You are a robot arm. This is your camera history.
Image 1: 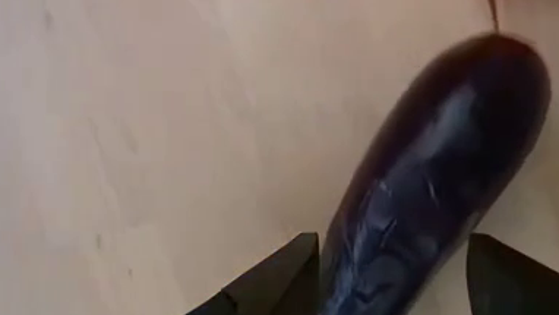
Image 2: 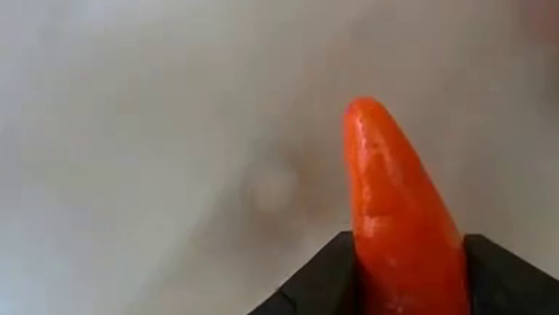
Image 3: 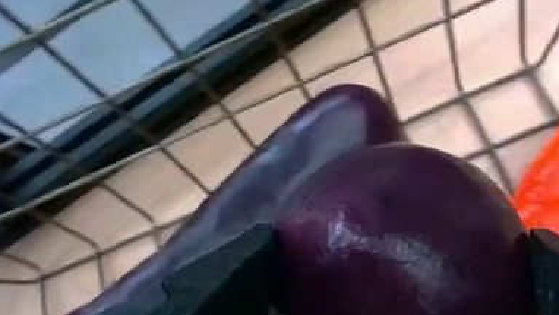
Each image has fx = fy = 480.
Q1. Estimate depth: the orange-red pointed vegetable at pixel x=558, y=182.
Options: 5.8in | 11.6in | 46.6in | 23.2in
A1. 5.8in

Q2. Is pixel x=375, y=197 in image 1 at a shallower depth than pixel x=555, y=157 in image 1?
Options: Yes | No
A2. Yes

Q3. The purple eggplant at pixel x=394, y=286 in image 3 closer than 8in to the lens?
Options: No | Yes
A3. Yes

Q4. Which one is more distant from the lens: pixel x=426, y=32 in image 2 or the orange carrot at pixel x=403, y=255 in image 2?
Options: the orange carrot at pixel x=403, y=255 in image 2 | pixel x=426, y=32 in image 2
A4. pixel x=426, y=32 in image 2

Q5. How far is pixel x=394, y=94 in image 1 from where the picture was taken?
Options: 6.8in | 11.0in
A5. 6.8in

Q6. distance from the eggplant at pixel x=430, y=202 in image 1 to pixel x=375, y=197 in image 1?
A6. 0.6in

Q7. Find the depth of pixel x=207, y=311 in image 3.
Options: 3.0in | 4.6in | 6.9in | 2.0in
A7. 3.0in

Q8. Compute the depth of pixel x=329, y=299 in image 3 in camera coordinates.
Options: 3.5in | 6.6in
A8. 3.5in

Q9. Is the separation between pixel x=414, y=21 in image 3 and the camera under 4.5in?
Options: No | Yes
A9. No

